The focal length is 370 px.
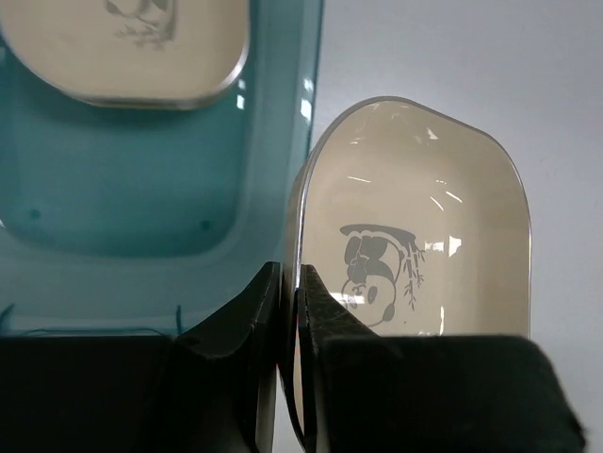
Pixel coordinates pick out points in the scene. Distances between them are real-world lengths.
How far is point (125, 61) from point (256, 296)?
0.219 metres

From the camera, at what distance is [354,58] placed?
329 mm

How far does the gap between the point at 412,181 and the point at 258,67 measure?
0.188 metres

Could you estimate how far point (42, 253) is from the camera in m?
0.283

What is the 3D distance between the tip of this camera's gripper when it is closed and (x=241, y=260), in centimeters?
18.4

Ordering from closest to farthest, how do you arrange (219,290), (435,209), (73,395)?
(73,395), (435,209), (219,290)

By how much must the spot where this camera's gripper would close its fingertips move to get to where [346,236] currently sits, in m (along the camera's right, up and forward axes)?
(0.026, 0.014, 0.030)

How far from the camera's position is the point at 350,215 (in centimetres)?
17.9

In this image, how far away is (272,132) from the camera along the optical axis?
0.319m

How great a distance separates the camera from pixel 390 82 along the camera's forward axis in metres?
0.341

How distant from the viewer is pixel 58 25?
22.7 centimetres

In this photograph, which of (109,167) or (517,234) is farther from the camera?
(109,167)

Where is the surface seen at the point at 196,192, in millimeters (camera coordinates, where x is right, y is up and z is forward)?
(-90, 33, 308)

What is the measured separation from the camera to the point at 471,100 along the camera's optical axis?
0.366m

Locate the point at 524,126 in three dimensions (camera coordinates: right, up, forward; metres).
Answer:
(0.234, 0.111, 0.388)

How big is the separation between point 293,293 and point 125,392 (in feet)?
0.297

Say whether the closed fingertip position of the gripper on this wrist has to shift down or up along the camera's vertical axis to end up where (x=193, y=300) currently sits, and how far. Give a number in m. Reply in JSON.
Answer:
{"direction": "down", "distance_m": 0.031}

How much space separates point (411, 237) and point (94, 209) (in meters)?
0.243

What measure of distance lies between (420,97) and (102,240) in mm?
311

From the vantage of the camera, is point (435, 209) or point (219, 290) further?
point (219, 290)

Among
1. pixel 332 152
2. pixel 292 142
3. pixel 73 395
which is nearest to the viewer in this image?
pixel 73 395

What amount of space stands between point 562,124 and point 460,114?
132 mm

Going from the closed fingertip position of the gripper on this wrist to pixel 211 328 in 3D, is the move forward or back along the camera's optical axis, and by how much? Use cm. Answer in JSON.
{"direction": "back", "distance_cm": 6.8}

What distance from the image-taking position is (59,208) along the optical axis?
0.928 feet

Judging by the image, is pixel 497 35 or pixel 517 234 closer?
pixel 517 234

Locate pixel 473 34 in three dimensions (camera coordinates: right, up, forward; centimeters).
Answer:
(16.6, 19.3, 35.7)

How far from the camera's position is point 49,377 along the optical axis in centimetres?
3.1
